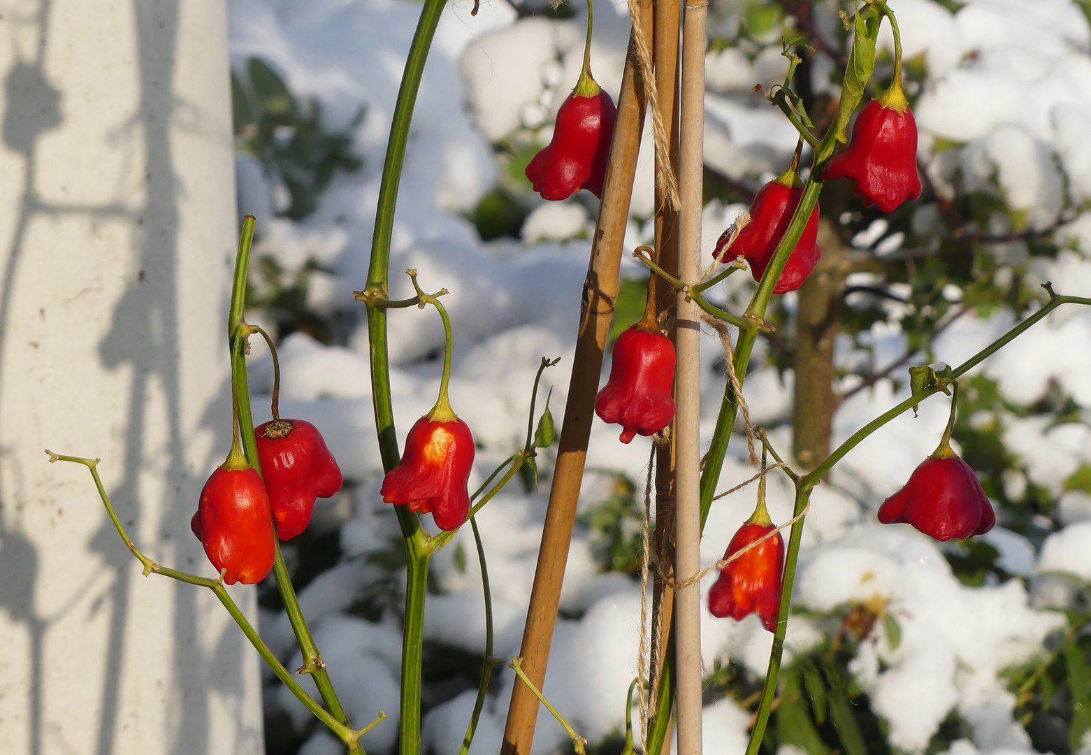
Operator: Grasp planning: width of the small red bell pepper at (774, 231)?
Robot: ~4.0 cm
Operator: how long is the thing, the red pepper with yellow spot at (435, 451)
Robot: ~10.3 cm
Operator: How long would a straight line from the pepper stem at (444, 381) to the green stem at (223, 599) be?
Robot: ~12.3 cm
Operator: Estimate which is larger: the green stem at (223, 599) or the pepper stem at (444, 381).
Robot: the green stem
